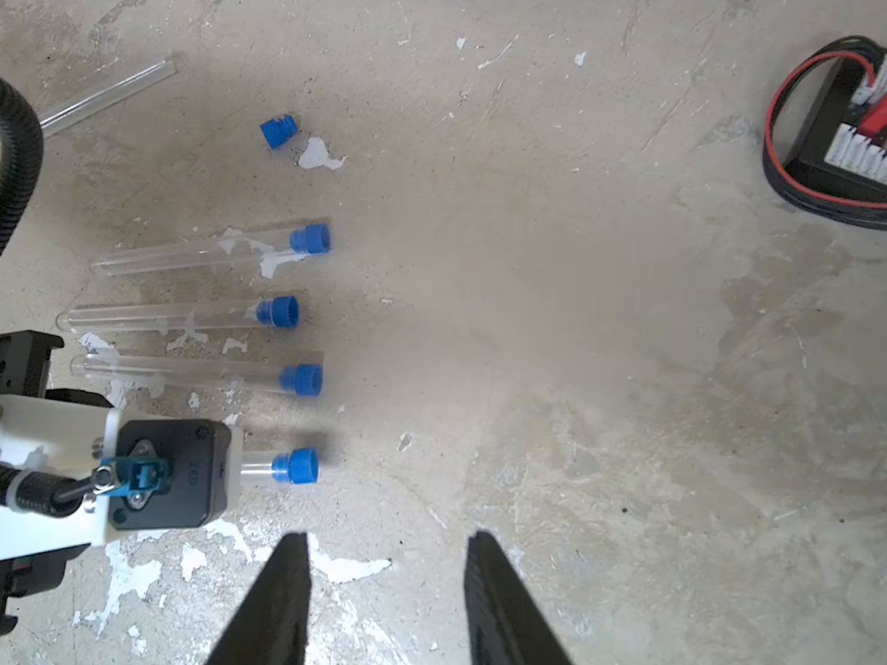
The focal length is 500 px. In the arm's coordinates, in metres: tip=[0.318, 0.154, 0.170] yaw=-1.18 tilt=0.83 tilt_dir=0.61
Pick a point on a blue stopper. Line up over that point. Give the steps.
Blue stopper: pixel (314, 236)
Going straight down, the gripper lands at: (459, 505)
Offset right in the image ≈ -0.075 m
Offset up in the image ≈ 0.131 m
Image right, in the arm's axes = (cos(yaw), sin(yaw)) = (cos(-1.18), sin(-1.18)) = (0.381, -0.925)
Image up, in the arm's axes = (-sin(yaw), cos(yaw)) = (0.925, 0.381)
Move = offset right × image right + offset up × image up = -0.075 × (0.381, -0.925) + 0.131 × (0.925, 0.381) = (0.093, 0.119) m
Target = tip + move = (0.318, 0.154) + (0.093, 0.119) = (0.411, 0.273) m
Length of the move = √(0.093² + 0.119²) = 0.151 m
Lined up before the move (within 0.02 m)? 0.151 ≥ 0.02, so no
